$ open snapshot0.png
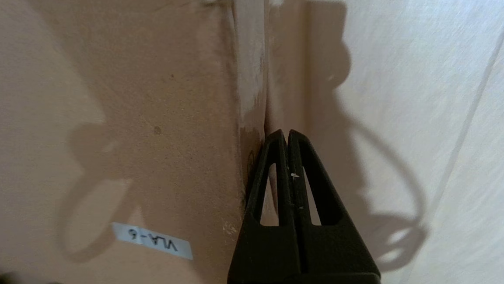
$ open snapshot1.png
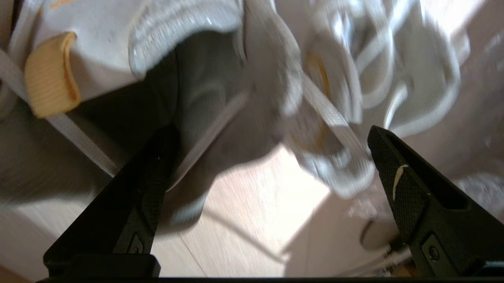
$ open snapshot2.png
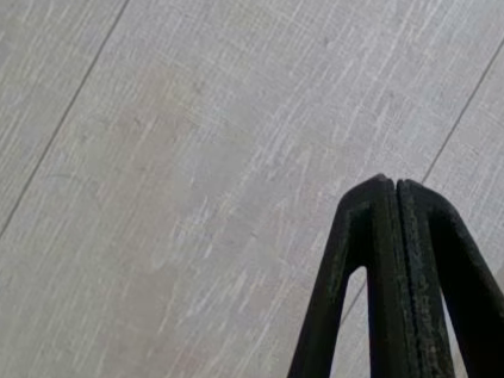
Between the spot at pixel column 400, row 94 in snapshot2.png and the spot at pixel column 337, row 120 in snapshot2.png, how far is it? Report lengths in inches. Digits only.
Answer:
1.6
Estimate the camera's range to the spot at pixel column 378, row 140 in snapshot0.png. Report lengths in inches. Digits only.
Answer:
10.2
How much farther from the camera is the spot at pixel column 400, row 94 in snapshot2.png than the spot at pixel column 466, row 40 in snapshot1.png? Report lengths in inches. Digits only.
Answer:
7.5
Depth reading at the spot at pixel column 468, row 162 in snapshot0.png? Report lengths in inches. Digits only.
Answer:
9.5
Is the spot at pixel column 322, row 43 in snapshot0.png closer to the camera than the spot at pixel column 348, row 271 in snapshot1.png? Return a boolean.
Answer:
True
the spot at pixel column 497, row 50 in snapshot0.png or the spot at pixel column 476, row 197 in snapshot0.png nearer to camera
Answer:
spot at pixel column 497, row 50 in snapshot0.png
